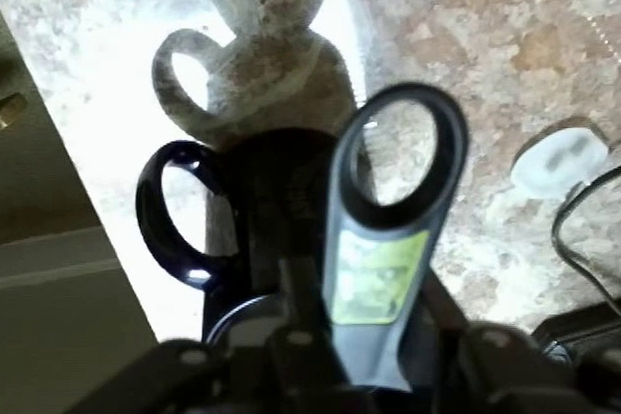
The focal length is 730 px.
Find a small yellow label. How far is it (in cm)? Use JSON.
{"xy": [375, 261], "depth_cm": 14.2}
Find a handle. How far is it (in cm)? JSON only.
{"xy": [202, 269], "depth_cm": 27.2}
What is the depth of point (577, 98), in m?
0.317
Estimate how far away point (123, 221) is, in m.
0.365
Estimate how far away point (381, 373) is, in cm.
16.2
